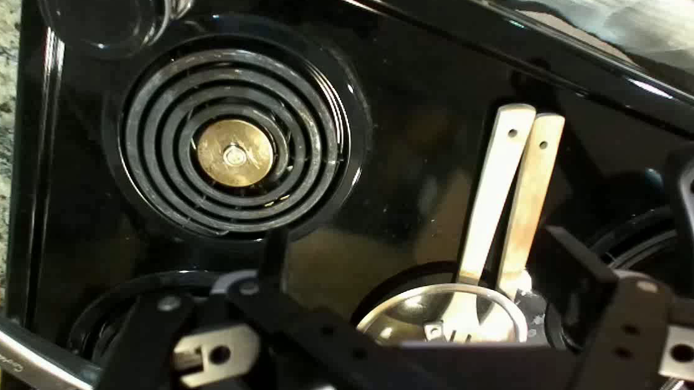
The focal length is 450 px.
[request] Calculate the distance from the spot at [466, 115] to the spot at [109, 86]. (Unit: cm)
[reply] 25.3 cm.
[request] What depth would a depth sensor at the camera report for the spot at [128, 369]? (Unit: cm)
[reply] 8.5 cm.
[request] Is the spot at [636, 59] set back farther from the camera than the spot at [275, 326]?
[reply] Yes.
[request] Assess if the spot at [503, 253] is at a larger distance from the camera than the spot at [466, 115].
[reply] Yes.
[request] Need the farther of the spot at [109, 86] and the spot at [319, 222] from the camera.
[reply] The spot at [319, 222].
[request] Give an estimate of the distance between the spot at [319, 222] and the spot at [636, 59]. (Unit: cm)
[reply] 29.2 cm.
